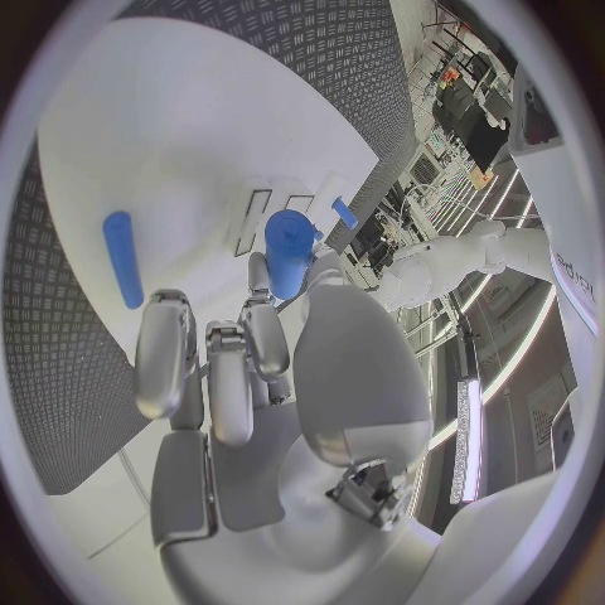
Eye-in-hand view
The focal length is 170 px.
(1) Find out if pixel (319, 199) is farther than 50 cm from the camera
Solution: No.
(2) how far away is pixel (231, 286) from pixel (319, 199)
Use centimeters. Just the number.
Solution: 14.6
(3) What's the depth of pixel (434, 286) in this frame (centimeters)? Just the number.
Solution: 30.7
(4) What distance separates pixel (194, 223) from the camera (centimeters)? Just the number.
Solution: 9.7
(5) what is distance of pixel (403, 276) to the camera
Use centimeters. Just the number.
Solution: 31.4
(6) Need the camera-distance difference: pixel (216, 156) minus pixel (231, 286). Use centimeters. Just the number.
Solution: -12.2
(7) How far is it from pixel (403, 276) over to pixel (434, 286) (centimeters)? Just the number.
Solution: 8.5
